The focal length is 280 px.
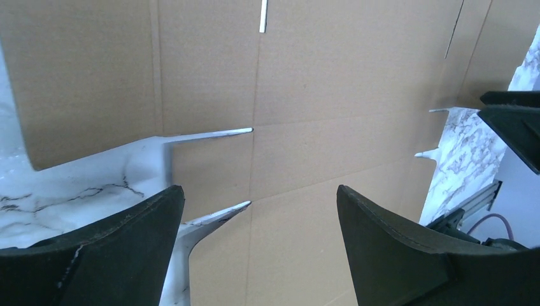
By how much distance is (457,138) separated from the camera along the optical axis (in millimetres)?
433

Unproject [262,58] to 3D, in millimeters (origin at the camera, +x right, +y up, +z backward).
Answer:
(-7, 62, -175)

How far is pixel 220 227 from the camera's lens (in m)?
0.20

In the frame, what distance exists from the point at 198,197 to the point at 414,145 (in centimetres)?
28.6

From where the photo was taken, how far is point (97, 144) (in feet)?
0.45

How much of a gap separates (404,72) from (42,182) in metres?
0.30

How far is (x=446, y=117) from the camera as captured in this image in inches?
14.82

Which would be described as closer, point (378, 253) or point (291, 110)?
point (378, 253)

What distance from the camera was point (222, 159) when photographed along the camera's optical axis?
0.18 m

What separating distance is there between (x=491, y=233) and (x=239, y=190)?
2.774 feet

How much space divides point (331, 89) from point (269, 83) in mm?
62

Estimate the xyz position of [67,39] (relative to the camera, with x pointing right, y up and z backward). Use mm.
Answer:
(-87, 49, -115)

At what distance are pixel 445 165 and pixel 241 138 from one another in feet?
1.30

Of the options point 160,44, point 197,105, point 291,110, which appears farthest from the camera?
point 291,110

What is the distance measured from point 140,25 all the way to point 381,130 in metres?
0.24

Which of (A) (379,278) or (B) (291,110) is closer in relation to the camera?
(A) (379,278)

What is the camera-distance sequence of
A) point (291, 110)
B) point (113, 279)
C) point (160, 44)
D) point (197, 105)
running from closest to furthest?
point (113, 279)
point (160, 44)
point (197, 105)
point (291, 110)

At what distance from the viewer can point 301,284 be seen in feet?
1.00

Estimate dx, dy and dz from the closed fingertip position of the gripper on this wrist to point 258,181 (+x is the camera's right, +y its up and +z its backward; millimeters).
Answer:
(-3, 0, -63)

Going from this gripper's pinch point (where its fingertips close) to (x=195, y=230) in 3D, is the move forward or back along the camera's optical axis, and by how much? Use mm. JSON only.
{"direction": "forward", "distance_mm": 44}

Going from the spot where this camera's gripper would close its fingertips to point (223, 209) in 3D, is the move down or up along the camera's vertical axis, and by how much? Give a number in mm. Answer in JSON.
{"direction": "down", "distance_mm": 20}

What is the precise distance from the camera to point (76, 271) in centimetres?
6.7

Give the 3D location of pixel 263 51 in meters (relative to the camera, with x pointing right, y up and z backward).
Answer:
(-0.005, 0.066, -0.174)

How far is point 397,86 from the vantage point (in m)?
0.28

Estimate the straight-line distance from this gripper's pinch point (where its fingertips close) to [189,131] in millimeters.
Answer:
56

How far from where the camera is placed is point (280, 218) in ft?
0.79
